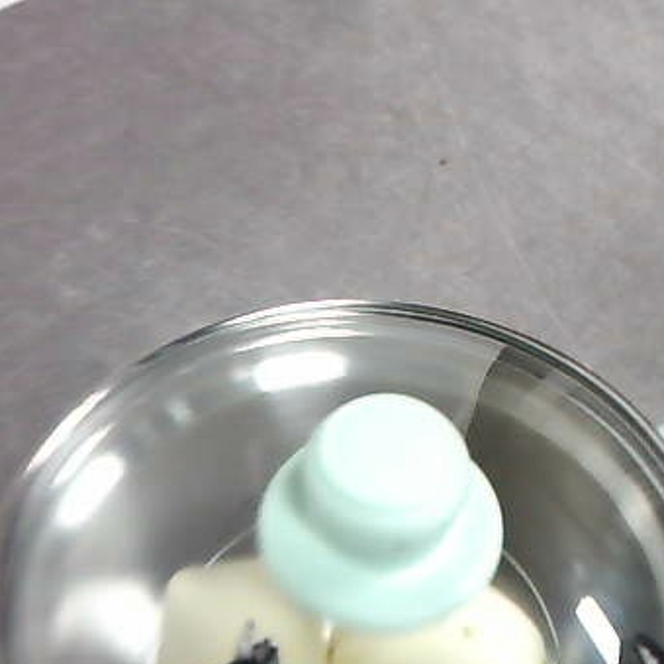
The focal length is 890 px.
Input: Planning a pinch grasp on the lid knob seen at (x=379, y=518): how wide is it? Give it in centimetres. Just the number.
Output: 4.5
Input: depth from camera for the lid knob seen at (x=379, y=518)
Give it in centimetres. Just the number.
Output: 15.7
